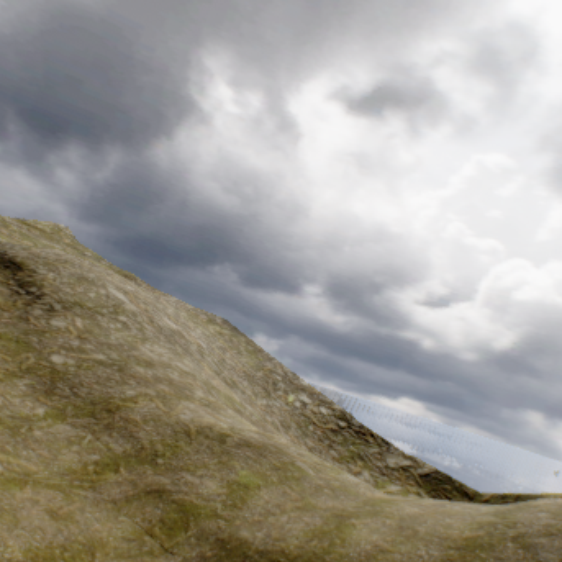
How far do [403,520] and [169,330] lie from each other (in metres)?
21.4

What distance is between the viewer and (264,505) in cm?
1489

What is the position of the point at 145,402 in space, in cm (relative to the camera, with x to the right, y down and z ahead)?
(-522, 464, 1924)

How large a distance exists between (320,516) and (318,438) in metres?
23.8

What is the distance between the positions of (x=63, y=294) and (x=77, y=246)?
3521 centimetres

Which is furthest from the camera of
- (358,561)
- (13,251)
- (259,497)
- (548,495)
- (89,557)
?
(548,495)

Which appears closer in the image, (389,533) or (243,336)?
(389,533)

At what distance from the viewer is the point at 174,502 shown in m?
14.0

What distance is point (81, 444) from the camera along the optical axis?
15477 mm

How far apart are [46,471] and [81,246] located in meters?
51.7

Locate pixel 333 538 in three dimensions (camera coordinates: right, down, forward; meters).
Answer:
(1.23, 6.49, 13.29)

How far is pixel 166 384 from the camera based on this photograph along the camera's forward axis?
22485mm

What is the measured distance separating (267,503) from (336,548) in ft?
9.11

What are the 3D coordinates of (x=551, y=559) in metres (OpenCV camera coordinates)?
(5.97, 6.32, 12.55)

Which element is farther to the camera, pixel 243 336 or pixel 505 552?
pixel 243 336

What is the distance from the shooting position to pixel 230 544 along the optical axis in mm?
12706

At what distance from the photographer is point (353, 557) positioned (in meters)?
12.5

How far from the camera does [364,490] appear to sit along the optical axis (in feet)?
61.0

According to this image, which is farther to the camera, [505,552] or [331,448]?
[331,448]

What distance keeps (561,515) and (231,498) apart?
868 centimetres

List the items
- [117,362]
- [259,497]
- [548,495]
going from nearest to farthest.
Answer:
[259,497] → [117,362] → [548,495]

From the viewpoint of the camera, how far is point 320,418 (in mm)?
40008

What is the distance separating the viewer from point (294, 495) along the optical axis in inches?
620
